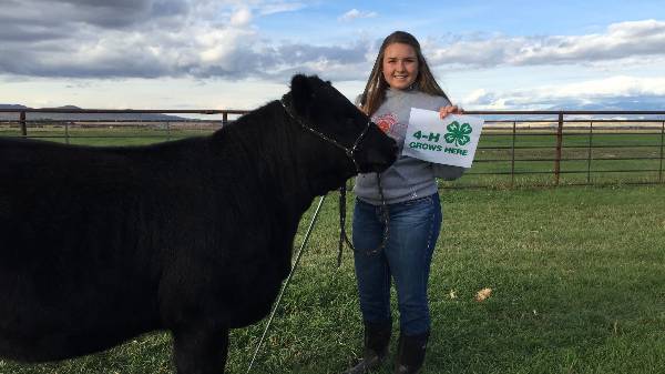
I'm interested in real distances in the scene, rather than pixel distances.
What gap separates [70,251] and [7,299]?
1.11ft

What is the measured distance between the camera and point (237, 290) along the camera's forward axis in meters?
3.19

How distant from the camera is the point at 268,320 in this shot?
5.10 metres

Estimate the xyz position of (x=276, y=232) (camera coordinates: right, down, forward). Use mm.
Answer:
(-325, 264, 3492)

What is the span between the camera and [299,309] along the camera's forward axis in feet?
18.0

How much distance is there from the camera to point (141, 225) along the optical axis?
3.03 metres

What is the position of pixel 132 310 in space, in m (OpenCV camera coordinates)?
(-1.01, 0.62, 3.03)

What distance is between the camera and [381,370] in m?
4.54

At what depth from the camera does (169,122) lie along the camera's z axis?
13.6m

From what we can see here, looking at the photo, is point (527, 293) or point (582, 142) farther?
point (582, 142)

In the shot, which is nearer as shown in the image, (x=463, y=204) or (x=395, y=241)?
(x=395, y=241)

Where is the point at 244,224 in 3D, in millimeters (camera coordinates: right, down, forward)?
(-481, 206, 3277)

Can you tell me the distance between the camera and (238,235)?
10.6ft

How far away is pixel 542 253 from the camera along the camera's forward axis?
780 cm

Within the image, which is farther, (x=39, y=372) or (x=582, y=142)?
(x=582, y=142)

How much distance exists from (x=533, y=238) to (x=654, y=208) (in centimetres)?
379

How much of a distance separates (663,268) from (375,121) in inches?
187

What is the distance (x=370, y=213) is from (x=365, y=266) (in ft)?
1.38

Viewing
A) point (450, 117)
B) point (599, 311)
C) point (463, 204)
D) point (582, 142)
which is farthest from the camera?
point (582, 142)

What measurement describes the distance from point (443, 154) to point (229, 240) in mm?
1618

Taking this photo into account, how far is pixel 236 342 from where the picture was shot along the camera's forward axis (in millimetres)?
4934

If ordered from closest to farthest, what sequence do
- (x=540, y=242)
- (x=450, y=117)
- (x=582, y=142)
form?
(x=450, y=117), (x=540, y=242), (x=582, y=142)

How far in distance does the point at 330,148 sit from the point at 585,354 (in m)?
2.70
